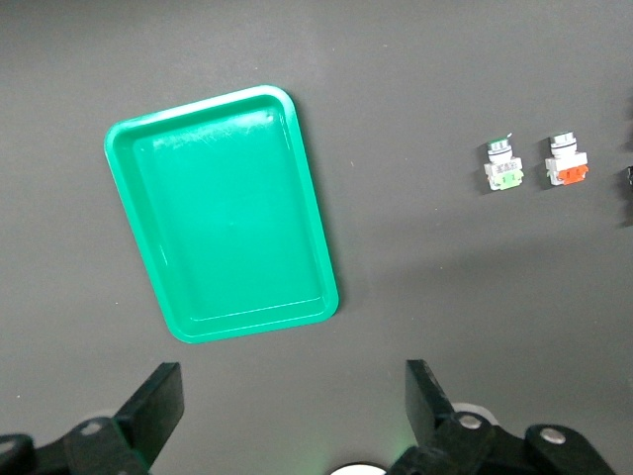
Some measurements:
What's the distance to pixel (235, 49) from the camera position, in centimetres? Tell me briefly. From the viewpoint of this photo, pixel (235, 49) is 49.4 cm away.
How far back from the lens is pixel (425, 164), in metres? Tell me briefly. The distance from the camera to pixel (425, 164) is 0.516 m.
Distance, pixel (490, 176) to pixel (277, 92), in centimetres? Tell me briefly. Straight-line distance, pixel (490, 176) to pixel (277, 92): 29.4 cm.
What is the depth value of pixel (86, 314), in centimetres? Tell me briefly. Pixel (86, 314) is at a depth of 61.5 cm.
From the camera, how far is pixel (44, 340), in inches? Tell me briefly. Pixel (44, 340) has a depth from the camera of 25.0 in.
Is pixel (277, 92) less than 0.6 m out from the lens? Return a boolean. true
